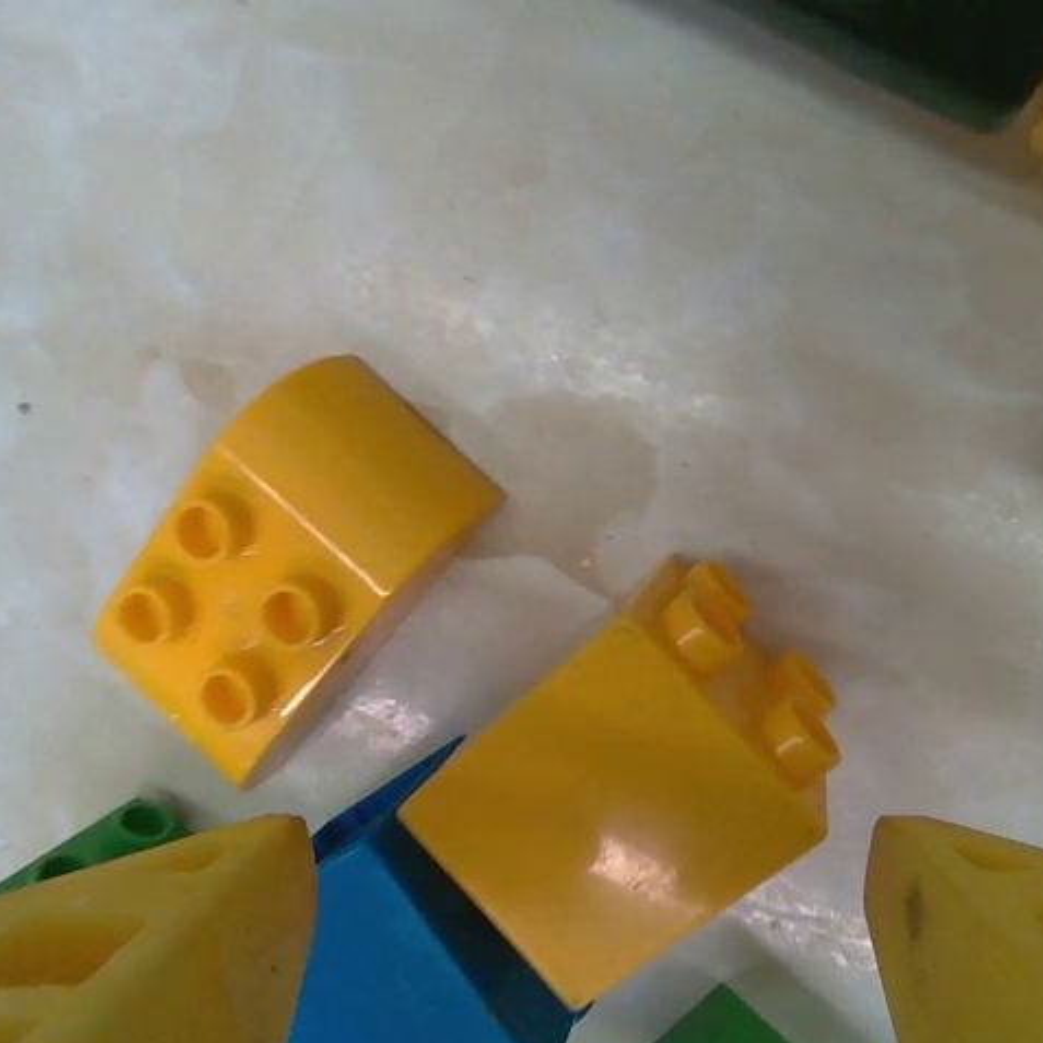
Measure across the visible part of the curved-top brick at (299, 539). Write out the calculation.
Actual span ≈ 5.7 cm
Edge pixels: (157, 705), (413, 407)
Apparent span = √((413 − 157)² + (705 − 407)²) = 393 px
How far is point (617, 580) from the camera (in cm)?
12.3
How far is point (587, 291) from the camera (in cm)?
11.6
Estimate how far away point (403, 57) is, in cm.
11.6
